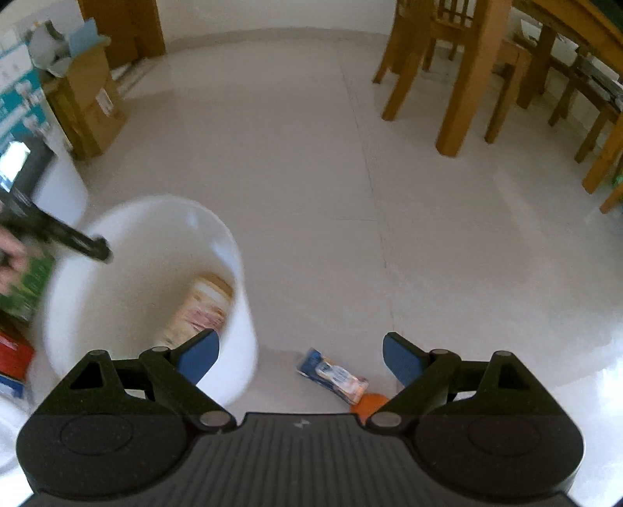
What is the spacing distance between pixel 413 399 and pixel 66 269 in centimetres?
37.1

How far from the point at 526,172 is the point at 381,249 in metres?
0.76

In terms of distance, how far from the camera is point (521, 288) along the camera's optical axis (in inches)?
21.74

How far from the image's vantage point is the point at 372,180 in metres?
0.71

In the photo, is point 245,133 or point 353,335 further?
point 245,133

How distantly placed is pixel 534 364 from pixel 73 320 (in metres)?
0.83

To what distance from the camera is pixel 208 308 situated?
0.42 m

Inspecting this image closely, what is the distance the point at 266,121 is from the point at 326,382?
79.0cm

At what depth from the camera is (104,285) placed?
32.8cm

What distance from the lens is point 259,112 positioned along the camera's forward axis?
87.4 centimetres

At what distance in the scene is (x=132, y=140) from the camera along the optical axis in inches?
32.24

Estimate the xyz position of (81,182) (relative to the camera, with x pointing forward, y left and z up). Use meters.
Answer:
(0.604, 0.633, 0.240)

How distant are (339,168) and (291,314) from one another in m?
0.42

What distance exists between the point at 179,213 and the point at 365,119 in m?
0.78

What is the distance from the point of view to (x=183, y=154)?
764mm

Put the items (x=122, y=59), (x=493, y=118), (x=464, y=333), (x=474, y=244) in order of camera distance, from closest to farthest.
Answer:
(x=464, y=333) → (x=474, y=244) → (x=493, y=118) → (x=122, y=59)

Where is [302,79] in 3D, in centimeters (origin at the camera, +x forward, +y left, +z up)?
(102.0, 0.7, 78.4)

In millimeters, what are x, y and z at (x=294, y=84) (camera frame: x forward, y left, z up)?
(994, 38, 738)

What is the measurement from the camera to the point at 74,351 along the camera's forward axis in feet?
0.85

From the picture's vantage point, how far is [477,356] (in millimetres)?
475

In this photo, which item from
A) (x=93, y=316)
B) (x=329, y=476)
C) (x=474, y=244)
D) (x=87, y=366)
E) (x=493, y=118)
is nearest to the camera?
(x=329, y=476)

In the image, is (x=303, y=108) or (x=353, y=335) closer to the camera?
(x=353, y=335)
